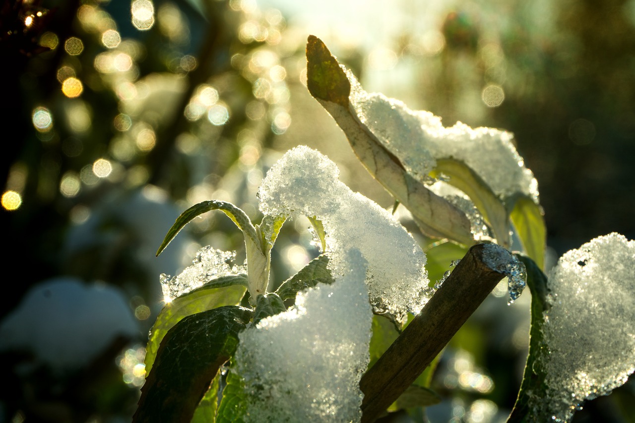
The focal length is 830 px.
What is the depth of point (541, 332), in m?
0.18
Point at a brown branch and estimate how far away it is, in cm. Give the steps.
Location: (429, 332)
Edges: (362, 422), (501, 249)
Span in pixels = √((501 - 362)² + (422 - 249)²) = 222 px
True span ≈ 4.3 cm
Depth = focal length × true span / span in pixels = 830 × 4.3 / 222 = 16.1 cm
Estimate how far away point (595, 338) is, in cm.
17.6
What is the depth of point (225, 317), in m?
0.16
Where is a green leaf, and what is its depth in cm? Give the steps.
Location: (377, 153)
Edges: (306, 45), (463, 243)
Span in pixels = √((463 - 306)² + (243 - 45)²) = 253 px
True span ≈ 5.6 cm
Depth = focal length × true span / span in pixels = 830 × 5.6 / 253 = 18.4 cm
